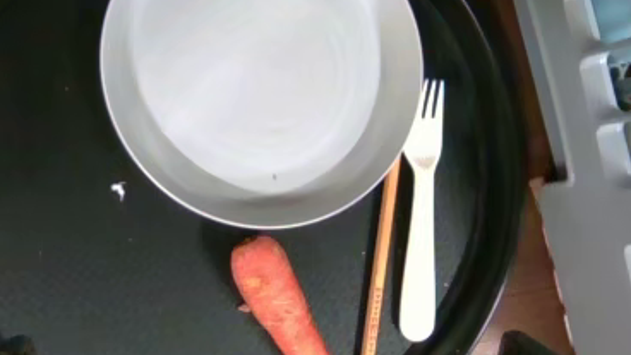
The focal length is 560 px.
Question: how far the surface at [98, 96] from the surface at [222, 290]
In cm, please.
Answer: Around 13.3 centimetres.

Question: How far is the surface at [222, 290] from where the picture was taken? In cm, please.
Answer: Around 32.5 centimetres.

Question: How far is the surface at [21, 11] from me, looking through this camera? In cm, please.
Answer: Around 29.6 centimetres.

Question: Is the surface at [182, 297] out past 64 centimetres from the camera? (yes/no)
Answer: No.

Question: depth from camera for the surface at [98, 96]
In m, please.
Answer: Around 0.307 metres.

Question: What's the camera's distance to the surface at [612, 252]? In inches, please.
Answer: Around 12.6 inches.

